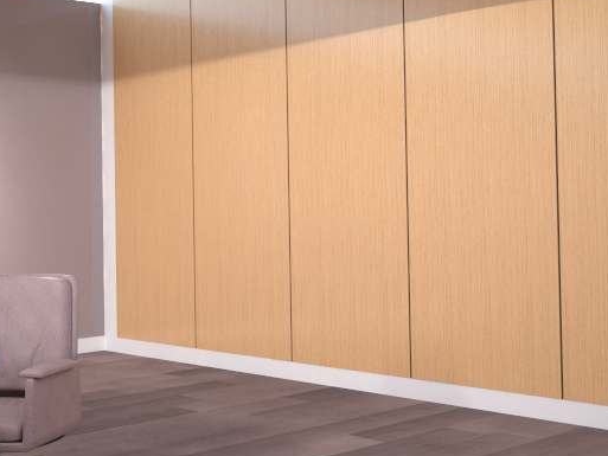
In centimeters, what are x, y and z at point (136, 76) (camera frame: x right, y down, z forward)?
(-140, -127, 873)

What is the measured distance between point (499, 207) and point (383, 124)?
3.41 feet

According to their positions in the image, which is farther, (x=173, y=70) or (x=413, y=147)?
(x=173, y=70)

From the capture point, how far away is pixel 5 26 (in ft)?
27.8

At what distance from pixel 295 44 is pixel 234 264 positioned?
5.66 ft

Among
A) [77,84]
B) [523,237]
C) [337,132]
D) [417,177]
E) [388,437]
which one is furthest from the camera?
[77,84]

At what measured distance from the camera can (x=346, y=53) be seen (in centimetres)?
702

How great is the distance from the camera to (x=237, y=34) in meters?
7.80

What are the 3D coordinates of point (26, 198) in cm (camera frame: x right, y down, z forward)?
(-229, -25, 863)

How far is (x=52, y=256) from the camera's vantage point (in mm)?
8802

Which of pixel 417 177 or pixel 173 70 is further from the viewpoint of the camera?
pixel 173 70

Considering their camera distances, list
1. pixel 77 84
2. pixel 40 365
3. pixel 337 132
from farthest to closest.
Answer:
1. pixel 77 84
2. pixel 337 132
3. pixel 40 365

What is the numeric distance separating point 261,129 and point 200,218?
97cm

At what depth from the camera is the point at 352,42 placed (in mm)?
6977

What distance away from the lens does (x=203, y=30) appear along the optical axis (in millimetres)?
8091

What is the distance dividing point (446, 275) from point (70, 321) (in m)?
2.77

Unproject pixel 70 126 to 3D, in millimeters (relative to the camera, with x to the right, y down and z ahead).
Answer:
(-1998, -872, 8909)

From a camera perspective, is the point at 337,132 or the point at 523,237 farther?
the point at 337,132

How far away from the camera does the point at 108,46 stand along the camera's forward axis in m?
9.03

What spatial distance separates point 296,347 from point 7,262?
265cm

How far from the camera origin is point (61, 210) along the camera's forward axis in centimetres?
886

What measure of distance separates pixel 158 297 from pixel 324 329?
189 cm

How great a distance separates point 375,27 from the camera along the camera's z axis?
683 cm
